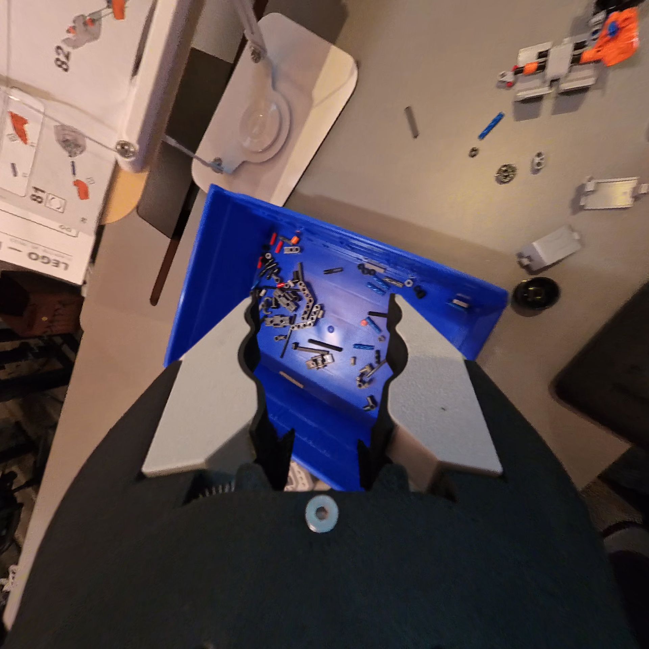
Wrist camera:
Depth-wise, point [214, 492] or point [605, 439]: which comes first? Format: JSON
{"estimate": "point [214, 492]"}
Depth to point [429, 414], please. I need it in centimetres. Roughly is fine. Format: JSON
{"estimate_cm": 7}
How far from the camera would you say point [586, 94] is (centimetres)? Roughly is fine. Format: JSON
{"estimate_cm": 24}
